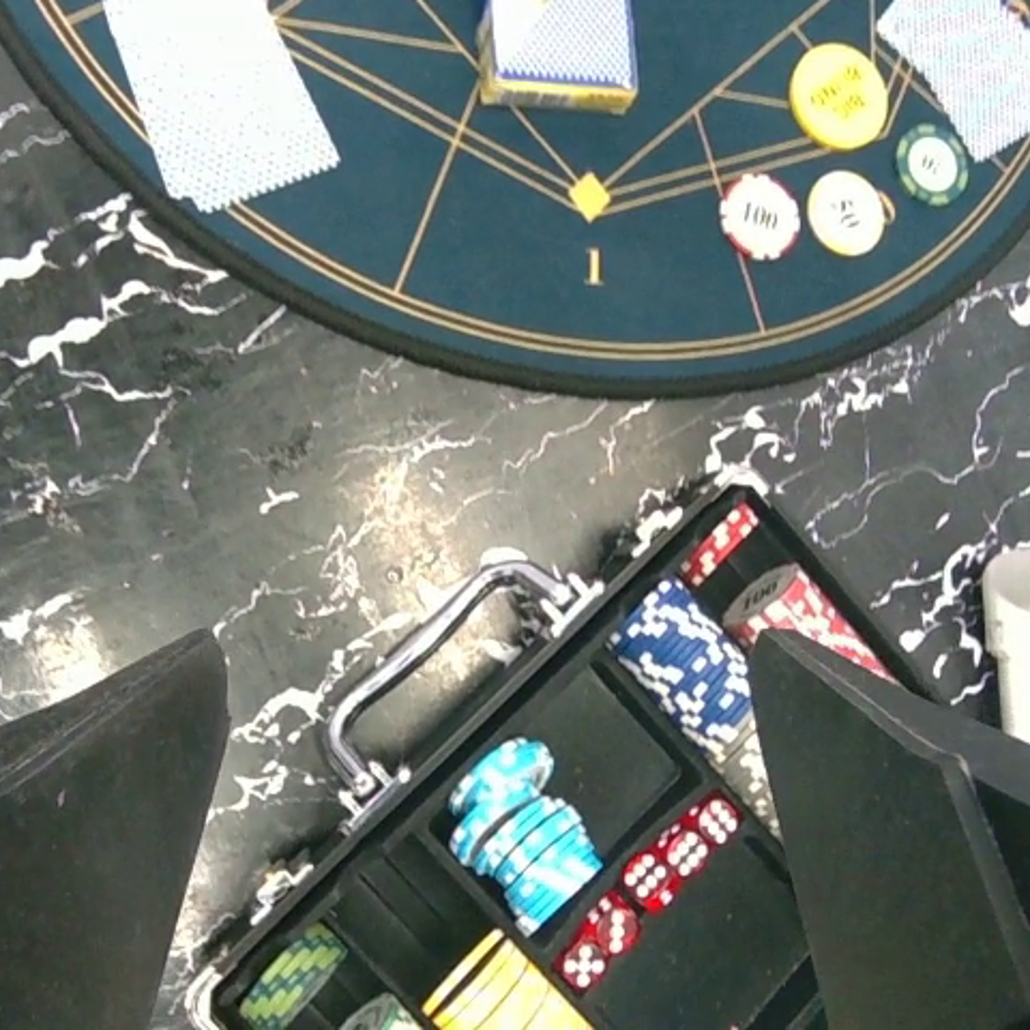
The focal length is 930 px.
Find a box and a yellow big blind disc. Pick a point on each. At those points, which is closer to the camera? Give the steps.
Box: pixel (556, 43), depth ≈ 39.4 cm
Yellow big blind disc: pixel (833, 91), depth ≈ 44.5 cm
Depths: 39.4 < 44.5
Answer: box
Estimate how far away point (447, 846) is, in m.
0.35
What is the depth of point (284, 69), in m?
0.39
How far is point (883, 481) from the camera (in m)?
0.44
